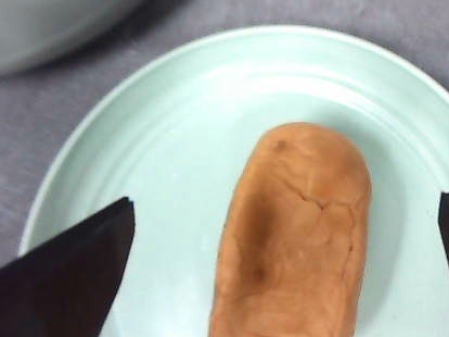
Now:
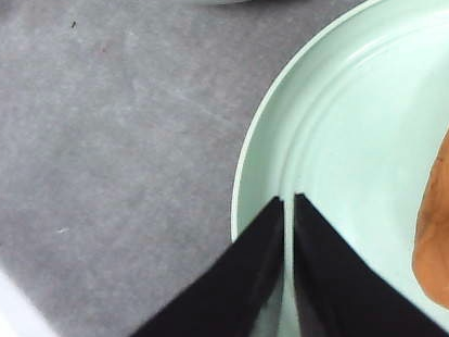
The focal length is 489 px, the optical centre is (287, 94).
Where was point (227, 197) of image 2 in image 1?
hidden
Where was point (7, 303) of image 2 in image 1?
out of view
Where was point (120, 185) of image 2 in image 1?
out of view
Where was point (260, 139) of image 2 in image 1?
[44, 229]
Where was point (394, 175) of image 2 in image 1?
[198, 241]
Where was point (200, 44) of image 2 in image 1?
out of view
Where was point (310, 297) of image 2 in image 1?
on the gripper
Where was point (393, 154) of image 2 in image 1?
[195, 219]
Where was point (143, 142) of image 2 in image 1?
out of view
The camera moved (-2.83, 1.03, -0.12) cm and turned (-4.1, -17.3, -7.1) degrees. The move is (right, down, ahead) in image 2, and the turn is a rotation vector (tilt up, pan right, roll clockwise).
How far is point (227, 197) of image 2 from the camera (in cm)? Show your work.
In image 1: hidden, so can't triangulate
Depth ≈ 25.9 cm
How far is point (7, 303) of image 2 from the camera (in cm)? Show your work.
In image 1: out of view, so can't triangulate
Depth ≈ 28.8 cm
